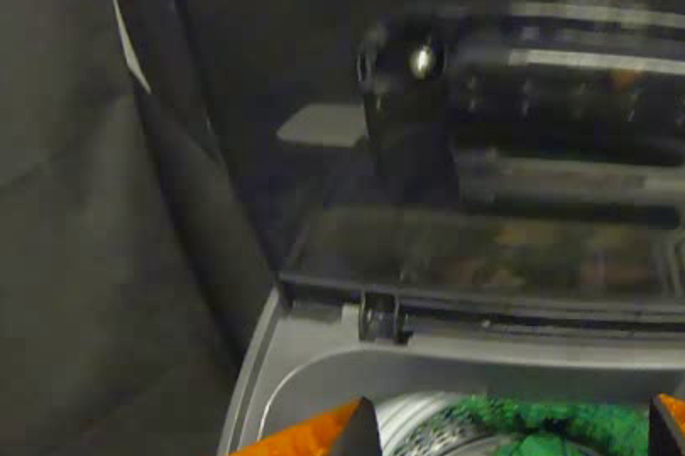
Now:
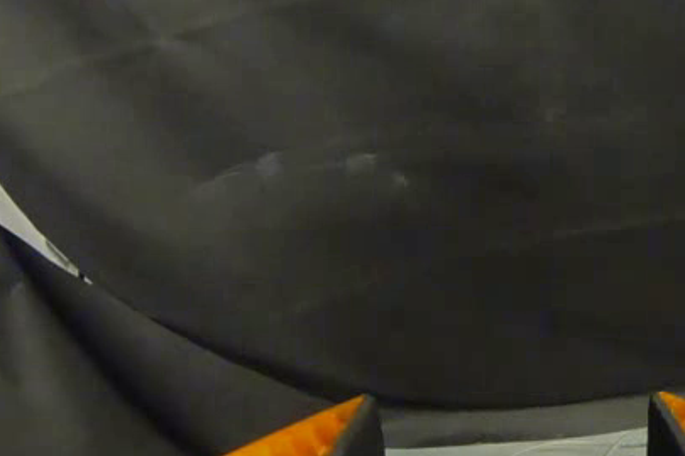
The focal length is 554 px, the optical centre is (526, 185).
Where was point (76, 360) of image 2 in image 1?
[151, 188]
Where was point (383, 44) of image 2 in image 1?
out of view
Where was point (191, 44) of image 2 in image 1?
out of view
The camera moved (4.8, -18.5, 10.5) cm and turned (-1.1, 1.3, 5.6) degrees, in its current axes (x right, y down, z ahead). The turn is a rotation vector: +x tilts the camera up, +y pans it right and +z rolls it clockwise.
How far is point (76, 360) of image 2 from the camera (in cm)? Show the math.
Same point in image 1: (151, 188)
Lens distortion: too large to triangulate
Depth by eye ≈ 43.0 cm
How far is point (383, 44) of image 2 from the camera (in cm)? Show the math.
Same point in image 1: out of view, so can't triangulate
Depth by eye ≈ 48.1 cm
